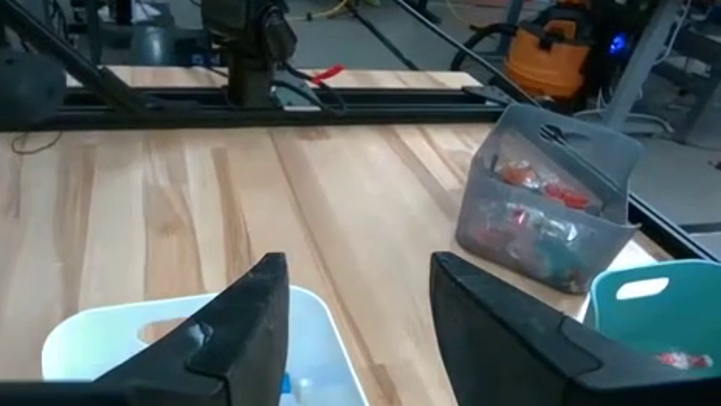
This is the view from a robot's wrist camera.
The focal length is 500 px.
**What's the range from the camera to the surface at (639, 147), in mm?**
516 mm

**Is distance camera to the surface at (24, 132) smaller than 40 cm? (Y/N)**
N

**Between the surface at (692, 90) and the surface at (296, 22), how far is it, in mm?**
2573 mm

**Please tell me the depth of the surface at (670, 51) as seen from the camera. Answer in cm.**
305.8 cm

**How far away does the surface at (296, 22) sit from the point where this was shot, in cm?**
365.5 cm

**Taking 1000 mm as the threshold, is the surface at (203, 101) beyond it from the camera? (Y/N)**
N

